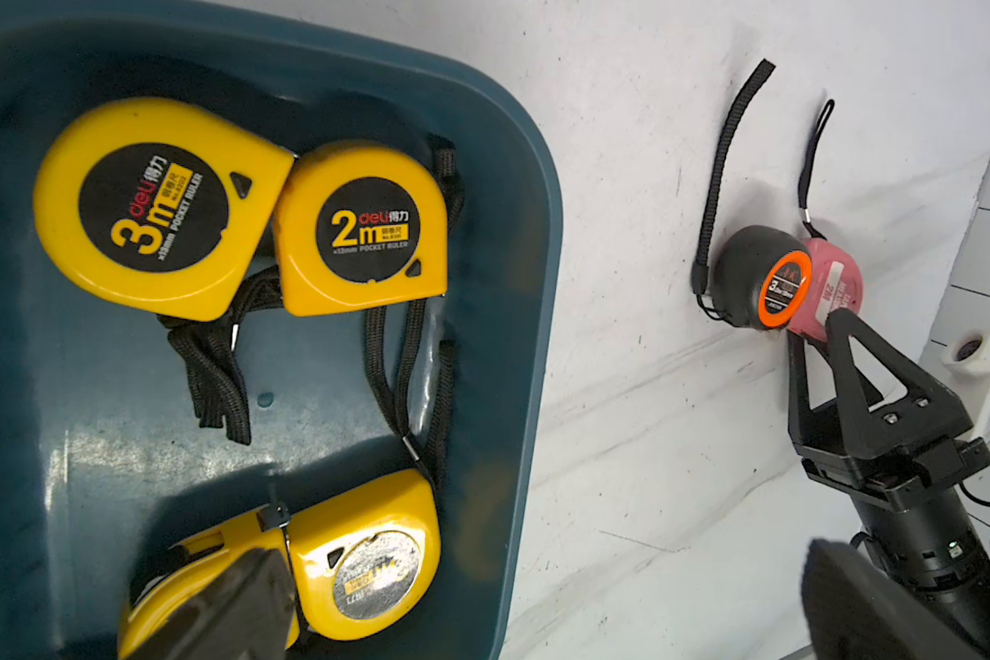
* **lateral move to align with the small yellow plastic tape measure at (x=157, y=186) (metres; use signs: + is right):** -0.099
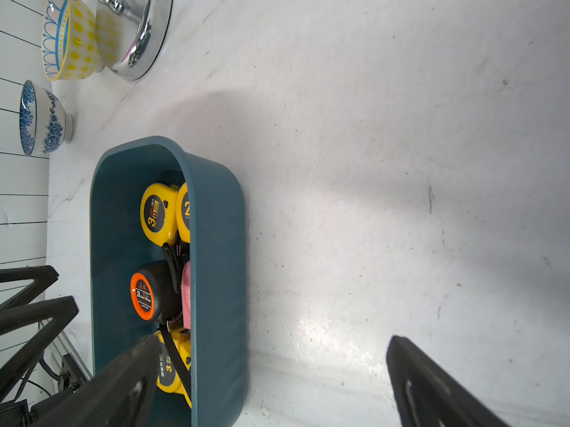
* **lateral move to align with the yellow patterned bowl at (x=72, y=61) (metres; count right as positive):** -0.271
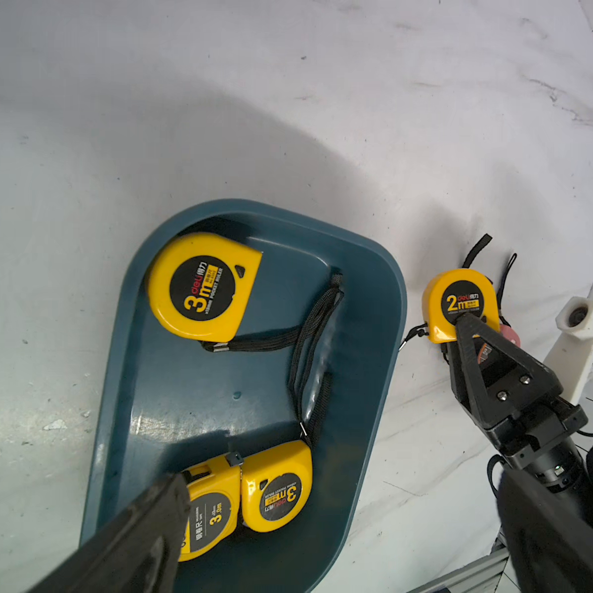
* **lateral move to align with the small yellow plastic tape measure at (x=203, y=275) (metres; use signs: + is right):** -0.067
